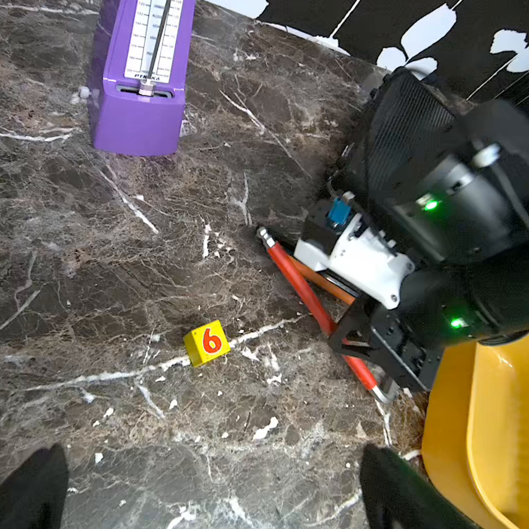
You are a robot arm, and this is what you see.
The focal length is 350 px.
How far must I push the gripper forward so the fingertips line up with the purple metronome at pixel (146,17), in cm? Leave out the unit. 27.0
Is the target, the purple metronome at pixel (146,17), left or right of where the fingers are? left
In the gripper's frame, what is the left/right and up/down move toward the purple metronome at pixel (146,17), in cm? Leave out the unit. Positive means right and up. -5.9, 13.1
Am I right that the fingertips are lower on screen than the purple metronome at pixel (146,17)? yes
